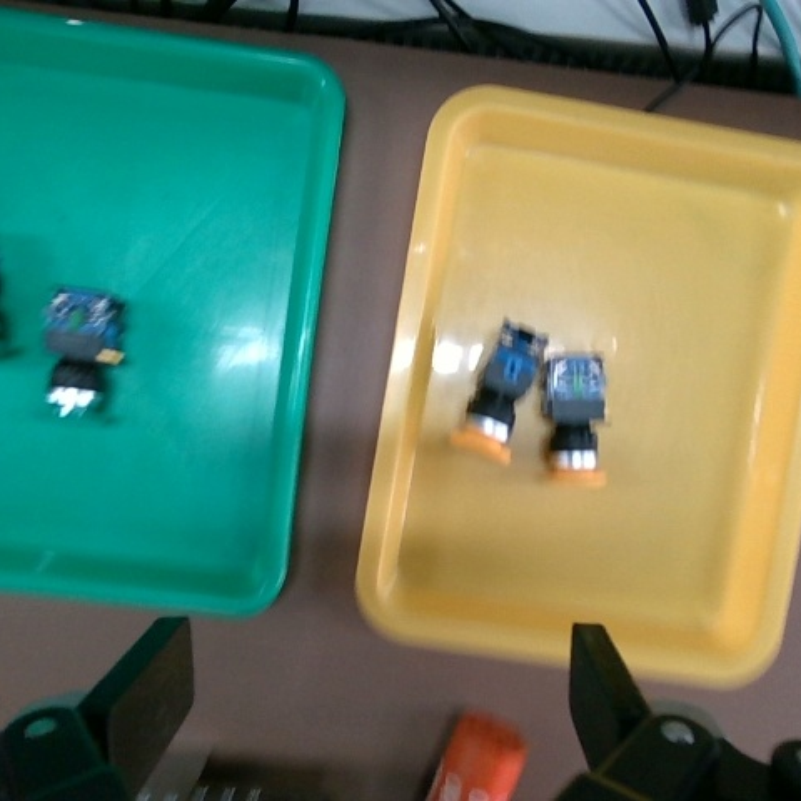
TCP to the green tray at <149, 167>, side/vertical/depth components? Answer: 0.162m left / 0.178m up / 0.260m forward
If we only count the gripper's forward direction, how far is the yellow tray at <676, 249> from the fingertips? Answer: 0.268m
What left-right and up-down translation of the end effector aligns it with the yellow tray at <676, 249>, leaving depth alone? Answer: 0.173m right / 0.129m up
